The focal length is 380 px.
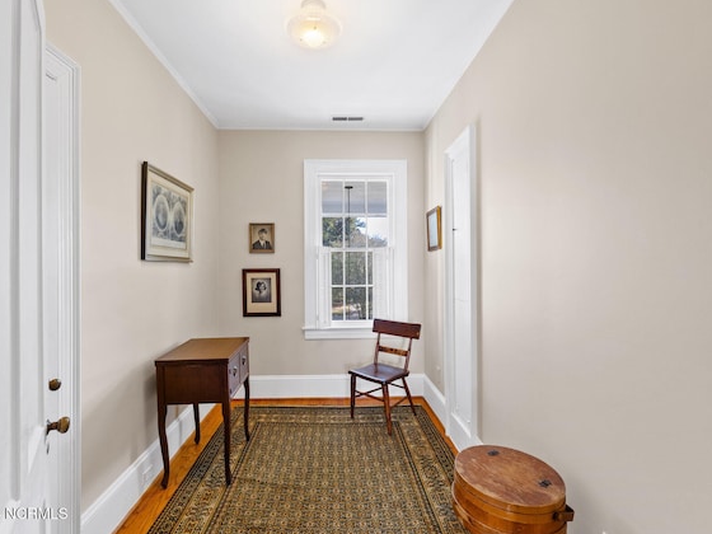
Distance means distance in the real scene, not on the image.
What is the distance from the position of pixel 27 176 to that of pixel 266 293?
9.90 feet

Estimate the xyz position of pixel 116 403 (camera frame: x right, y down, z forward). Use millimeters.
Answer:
(-1283, 732, 2033)

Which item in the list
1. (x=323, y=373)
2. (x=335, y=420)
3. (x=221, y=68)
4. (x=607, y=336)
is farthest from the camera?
(x=323, y=373)

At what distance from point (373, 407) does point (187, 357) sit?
186cm

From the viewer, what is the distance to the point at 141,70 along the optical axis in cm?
230

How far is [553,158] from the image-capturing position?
5.25ft

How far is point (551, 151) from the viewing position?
1.62 meters

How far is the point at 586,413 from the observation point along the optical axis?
1.38 m

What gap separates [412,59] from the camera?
257cm

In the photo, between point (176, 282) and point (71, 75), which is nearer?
point (71, 75)

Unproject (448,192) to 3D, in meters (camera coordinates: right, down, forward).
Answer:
(0.75, -0.61, 3.05)

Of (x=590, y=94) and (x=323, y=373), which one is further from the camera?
(x=323, y=373)

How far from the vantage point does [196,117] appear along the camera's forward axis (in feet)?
10.6

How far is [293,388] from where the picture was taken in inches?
150

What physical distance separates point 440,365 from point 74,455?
261cm

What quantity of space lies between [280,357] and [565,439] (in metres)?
2.83

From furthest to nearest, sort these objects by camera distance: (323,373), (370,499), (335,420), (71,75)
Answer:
(323,373) → (335,420) → (370,499) → (71,75)

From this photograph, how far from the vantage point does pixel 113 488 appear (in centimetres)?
196

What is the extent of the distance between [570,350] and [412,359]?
97.6 inches

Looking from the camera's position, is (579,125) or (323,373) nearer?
(579,125)

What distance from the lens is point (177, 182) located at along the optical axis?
2777mm

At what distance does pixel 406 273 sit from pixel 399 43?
2.10m

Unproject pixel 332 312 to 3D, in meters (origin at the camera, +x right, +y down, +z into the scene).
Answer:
(-0.24, 0.47, 3.94)
